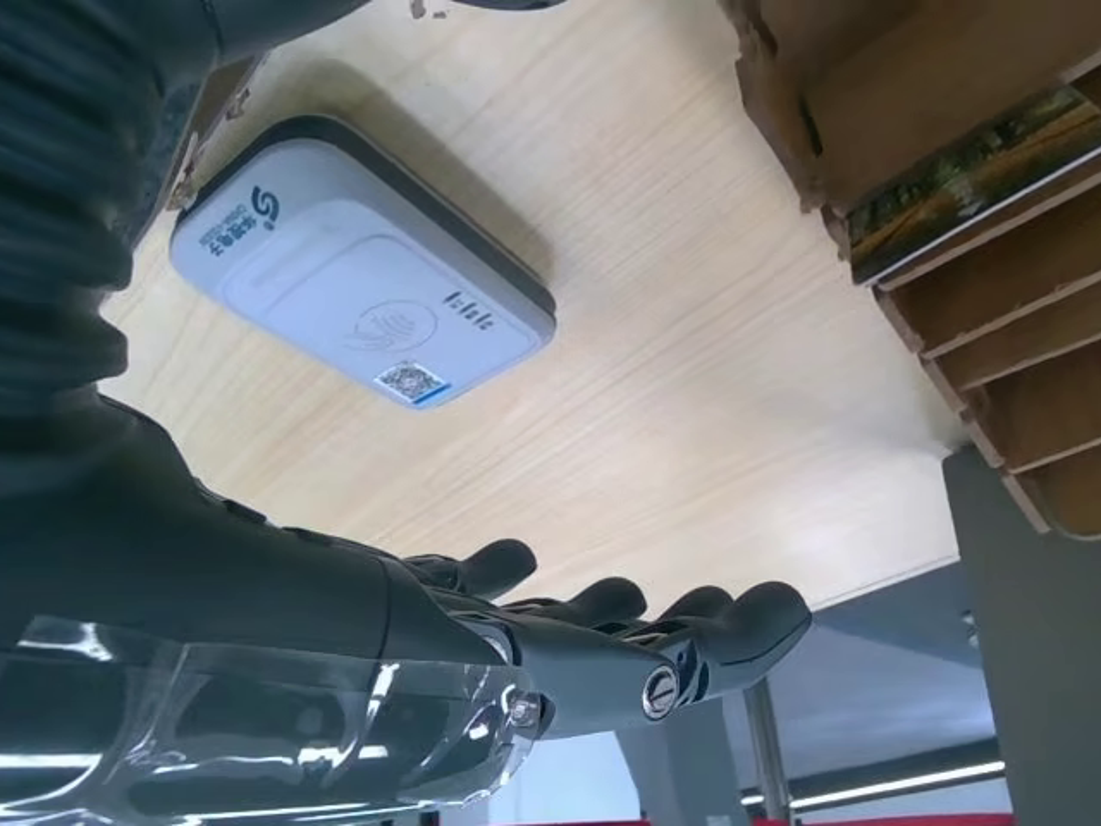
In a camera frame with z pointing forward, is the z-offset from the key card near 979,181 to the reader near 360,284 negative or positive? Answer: Positive.
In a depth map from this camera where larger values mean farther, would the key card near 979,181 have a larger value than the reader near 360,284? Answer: No.
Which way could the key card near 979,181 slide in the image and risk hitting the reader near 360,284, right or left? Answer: Left.
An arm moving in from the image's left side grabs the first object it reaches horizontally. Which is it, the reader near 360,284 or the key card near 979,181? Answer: The reader.
